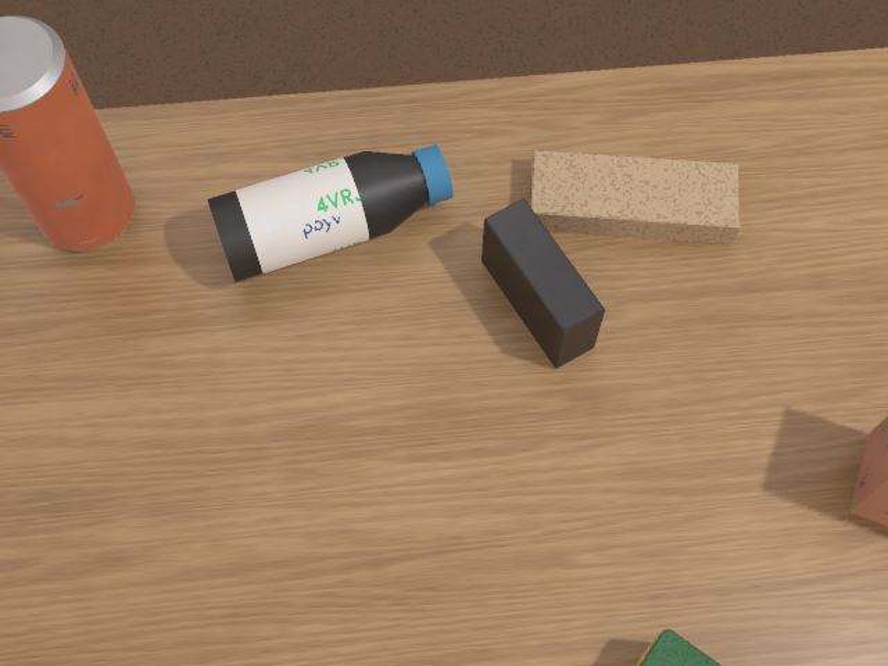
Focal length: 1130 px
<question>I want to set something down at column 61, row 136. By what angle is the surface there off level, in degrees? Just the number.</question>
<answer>90</answer>
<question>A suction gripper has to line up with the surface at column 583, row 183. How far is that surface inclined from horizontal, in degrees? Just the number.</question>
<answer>0</answer>
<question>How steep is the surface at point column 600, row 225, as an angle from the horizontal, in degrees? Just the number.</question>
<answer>89</answer>
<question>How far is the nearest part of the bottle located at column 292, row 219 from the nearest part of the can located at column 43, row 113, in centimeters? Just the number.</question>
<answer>4.6</answer>
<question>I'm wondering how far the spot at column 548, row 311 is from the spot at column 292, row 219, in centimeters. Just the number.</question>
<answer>13.8</answer>
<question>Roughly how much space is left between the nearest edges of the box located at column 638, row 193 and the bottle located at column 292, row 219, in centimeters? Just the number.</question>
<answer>4.2</answer>
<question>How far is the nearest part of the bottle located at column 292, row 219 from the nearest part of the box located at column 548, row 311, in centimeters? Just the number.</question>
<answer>3.3</answer>
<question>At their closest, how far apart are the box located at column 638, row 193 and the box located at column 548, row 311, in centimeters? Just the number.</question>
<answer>0.9</answer>
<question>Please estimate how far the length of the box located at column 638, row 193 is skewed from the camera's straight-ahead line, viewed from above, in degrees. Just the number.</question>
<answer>85</answer>
